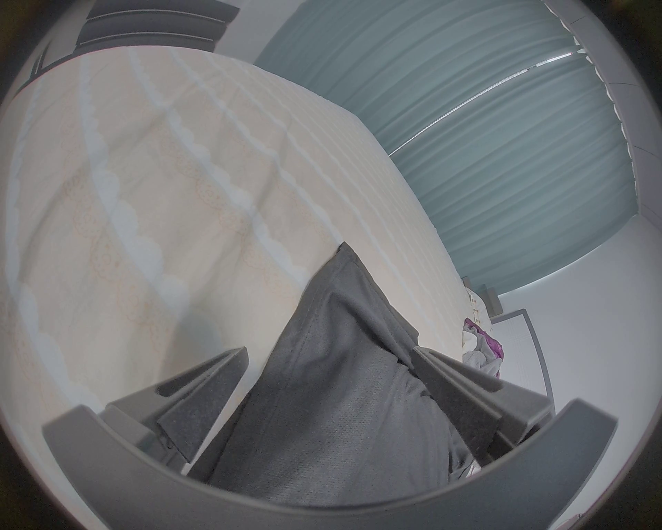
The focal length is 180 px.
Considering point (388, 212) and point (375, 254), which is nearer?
point (375, 254)

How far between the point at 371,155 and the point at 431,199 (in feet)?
3.315

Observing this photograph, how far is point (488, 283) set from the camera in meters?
1.440

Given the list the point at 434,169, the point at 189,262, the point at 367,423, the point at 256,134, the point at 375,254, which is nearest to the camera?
the point at 189,262

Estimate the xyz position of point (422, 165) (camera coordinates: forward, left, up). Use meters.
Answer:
(1.161, -0.706, 0.756)

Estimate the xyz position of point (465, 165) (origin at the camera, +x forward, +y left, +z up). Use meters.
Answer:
(1.023, -1.005, 0.741)

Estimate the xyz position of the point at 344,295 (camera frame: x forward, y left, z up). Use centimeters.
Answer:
(14.7, -1.2, -2.6)

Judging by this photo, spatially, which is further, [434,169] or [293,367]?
[434,169]

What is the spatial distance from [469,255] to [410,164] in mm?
968

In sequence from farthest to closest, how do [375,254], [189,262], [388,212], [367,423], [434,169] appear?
[434,169]
[388,212]
[375,254]
[367,423]
[189,262]

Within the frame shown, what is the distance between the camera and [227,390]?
67 mm

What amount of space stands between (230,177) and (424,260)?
480 mm

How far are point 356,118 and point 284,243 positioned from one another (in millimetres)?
1031

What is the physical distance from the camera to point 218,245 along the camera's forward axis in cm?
10.1

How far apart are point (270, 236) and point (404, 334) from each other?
0.173 m

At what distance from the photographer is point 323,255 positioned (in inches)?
6.65

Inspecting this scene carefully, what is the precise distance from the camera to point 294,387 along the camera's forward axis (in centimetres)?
9.5

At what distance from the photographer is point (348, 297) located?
14.9 centimetres

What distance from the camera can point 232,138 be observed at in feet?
0.463

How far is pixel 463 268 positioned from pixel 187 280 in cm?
194.3

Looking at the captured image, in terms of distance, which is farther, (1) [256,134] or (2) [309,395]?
(1) [256,134]

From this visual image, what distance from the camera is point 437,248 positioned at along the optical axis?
0.726 meters

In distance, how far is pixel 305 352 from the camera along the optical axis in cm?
11.0
